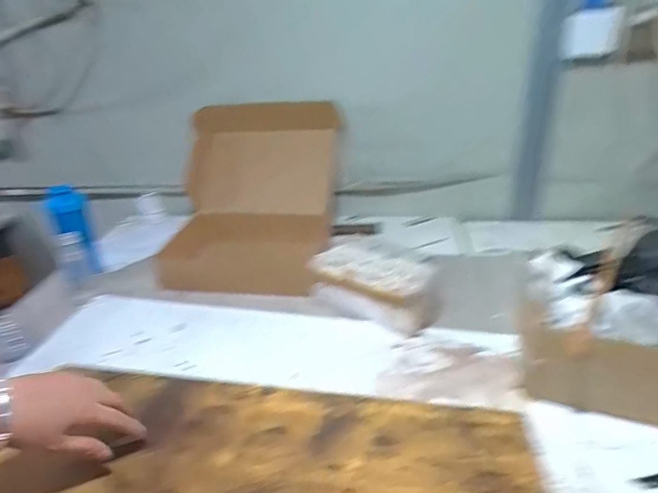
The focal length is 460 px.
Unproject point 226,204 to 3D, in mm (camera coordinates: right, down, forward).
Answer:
(-334, -137, 1489)

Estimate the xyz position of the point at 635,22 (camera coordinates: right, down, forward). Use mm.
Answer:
(642, -475, 1047)

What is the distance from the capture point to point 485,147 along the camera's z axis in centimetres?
132.1

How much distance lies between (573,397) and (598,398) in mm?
29

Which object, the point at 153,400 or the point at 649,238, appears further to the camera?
the point at 649,238

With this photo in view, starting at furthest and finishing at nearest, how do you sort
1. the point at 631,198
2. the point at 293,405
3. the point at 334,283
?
the point at 631,198 > the point at 334,283 > the point at 293,405

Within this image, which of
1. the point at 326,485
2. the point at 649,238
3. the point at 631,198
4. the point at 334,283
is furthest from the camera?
the point at 631,198

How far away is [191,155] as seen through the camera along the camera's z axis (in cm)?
140.6

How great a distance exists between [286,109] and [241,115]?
0.131 m

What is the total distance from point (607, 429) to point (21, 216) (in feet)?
6.448

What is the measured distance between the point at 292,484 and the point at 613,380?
0.468 metres

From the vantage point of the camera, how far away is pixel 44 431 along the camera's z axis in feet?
1.316

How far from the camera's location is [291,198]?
57.57 inches

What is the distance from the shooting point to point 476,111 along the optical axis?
1298 millimetres

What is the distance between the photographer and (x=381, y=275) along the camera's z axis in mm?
889

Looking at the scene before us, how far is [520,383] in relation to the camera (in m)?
0.737

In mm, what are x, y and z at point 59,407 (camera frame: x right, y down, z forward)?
(-254, 151, 415)

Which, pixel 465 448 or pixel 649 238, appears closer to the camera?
pixel 465 448

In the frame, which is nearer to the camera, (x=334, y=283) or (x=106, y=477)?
(x=106, y=477)

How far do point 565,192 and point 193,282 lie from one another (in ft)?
3.344

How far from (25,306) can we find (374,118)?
100.4 cm

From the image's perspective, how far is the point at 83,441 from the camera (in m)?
0.426

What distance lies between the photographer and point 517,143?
1.292m
